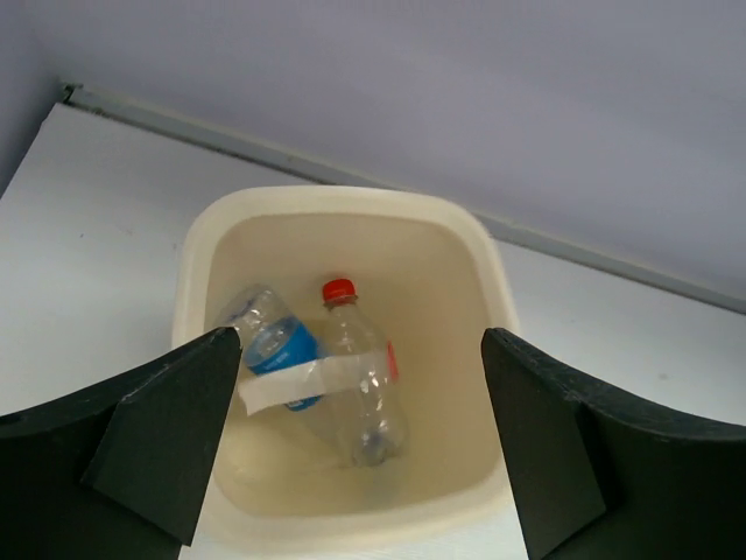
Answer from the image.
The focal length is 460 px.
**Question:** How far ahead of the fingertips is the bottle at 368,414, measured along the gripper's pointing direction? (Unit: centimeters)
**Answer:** 7.1

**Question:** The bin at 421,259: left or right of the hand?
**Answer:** right

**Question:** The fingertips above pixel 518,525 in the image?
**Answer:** yes

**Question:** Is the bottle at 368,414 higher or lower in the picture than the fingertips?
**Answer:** lower

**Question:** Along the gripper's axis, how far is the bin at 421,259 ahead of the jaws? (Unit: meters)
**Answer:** 0.153

